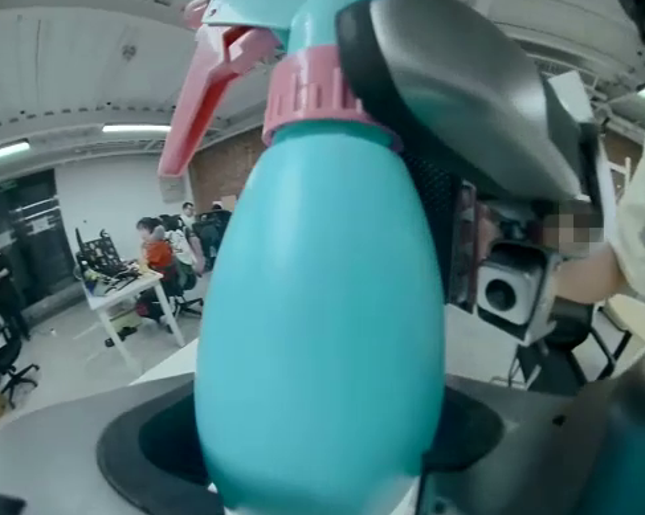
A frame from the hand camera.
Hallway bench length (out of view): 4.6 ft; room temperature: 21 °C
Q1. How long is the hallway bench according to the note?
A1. The hallway bench is 4.6 ft long.

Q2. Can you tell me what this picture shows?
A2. A close-up of a turquoise spray bottle with a pink collar and trigger, seen from a gripper's camera in an office-like room with people at desks behind it.

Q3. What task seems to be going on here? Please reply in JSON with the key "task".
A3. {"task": "handling a spray bottle with a gripper"}

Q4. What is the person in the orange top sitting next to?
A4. A white table

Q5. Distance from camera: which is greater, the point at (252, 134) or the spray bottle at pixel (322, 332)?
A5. The point at (252, 134).

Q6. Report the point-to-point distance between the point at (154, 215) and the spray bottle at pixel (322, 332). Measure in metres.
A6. Around 5.55 m.

